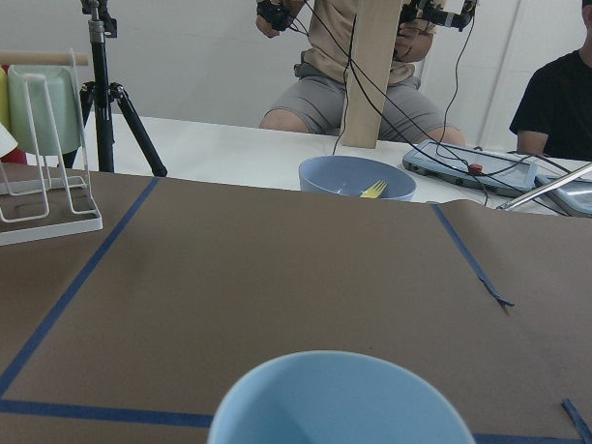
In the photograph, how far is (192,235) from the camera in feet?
1.651

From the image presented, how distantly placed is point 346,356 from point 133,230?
0.358 meters

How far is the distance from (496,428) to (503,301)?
16.7 cm

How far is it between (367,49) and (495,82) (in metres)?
1.639

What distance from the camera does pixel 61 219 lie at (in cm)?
49.0

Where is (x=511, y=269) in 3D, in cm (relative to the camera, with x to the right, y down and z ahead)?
(24.4, 5.4, 50.9)

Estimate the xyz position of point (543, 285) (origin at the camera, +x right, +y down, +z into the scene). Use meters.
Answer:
(0.267, 0.069, 0.484)

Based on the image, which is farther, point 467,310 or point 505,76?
point 505,76

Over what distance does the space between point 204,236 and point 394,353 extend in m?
0.247

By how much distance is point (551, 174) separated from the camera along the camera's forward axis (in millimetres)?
1133

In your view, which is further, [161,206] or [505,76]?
[505,76]

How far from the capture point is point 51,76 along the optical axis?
449 millimetres

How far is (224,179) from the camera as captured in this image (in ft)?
3.030

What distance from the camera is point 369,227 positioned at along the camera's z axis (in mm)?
567

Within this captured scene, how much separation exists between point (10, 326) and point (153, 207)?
0.766 ft

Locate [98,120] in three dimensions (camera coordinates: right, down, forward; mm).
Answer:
(-320, -164, 730)

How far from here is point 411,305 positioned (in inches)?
16.88

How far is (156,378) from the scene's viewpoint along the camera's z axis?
31.8 cm

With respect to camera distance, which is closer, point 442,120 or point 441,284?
point 441,284

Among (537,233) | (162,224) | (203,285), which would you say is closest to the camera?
(203,285)

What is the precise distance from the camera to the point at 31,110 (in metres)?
0.446

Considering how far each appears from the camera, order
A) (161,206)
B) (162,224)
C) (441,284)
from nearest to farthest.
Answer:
(441,284), (162,224), (161,206)

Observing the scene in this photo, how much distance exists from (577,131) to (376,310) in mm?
1407
